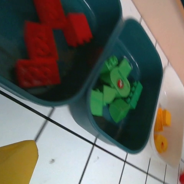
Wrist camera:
Query: Is the dark teal tray at column 150, row 62 positioned to the left or right of the gripper in this frame?
A: left B: right
Result: B
Query: From the fingertips, how far forward (along the gripper axis) is the dark teal tray at column 150, row 62?
A: 17.4 inches B: 11.9 inches
Result: B
Query: Say whether the white tray at column 177, row 111 is less than 30 inches from the pincer tips.
A: No B: Yes
Result: B
